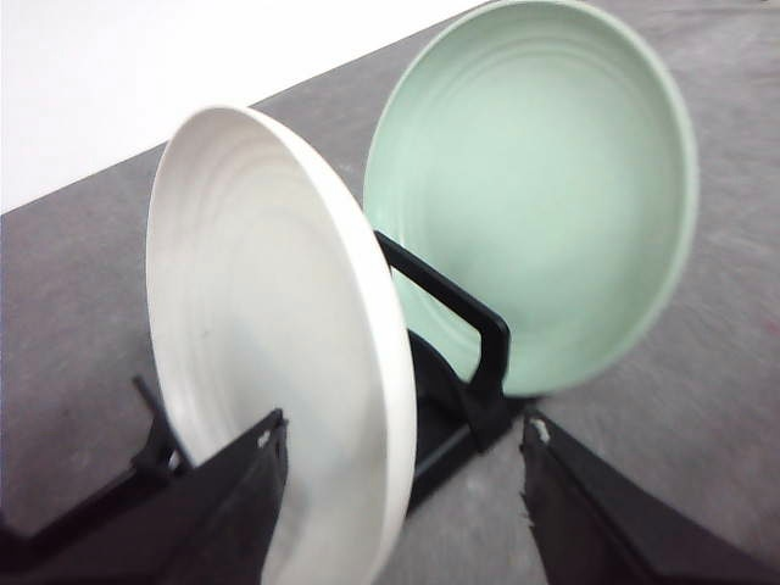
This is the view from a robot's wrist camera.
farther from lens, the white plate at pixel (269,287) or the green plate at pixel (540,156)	green plate
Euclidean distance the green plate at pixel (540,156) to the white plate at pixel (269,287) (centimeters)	15.7
